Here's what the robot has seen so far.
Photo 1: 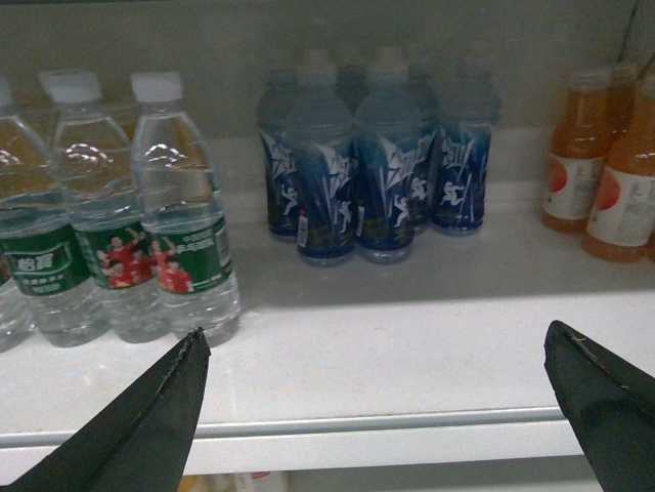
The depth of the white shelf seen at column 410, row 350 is 14in.
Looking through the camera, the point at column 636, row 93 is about 17in away.
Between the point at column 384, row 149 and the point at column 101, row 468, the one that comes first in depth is the point at column 101, row 468.
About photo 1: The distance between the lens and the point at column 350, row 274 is 18in.
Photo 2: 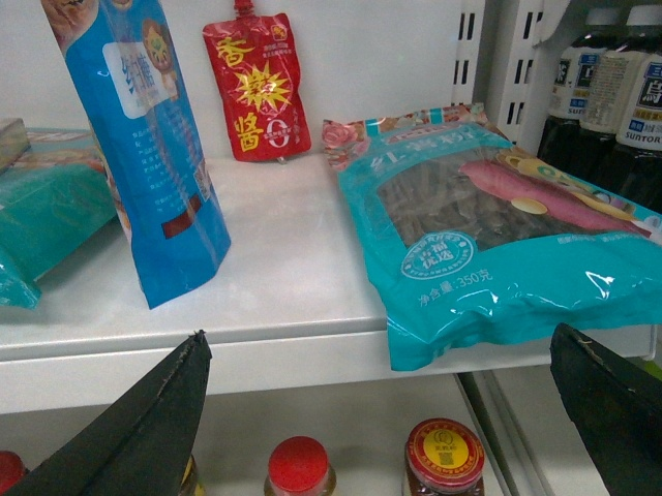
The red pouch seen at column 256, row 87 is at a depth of 18in.
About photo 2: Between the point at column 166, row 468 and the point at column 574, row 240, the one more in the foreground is the point at column 166, row 468.
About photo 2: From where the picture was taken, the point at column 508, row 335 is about 8in away.
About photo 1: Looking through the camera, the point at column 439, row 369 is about 13in away.
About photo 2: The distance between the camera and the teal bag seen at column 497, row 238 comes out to 9in.
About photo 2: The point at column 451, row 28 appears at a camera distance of 19in.
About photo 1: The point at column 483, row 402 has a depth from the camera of 12in.
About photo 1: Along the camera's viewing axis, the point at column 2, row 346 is 14in out.
